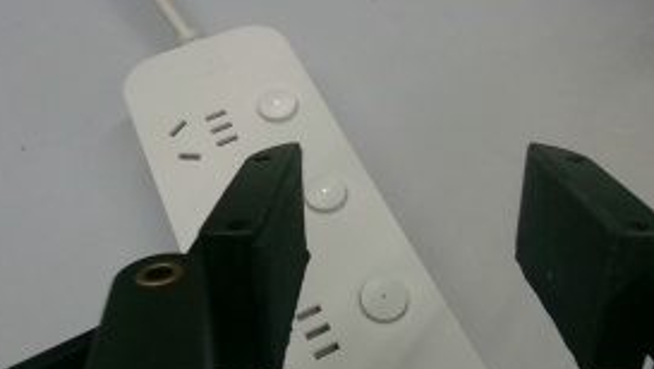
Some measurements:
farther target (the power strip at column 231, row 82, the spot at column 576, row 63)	the spot at column 576, row 63
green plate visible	no
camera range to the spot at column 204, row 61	215 mm
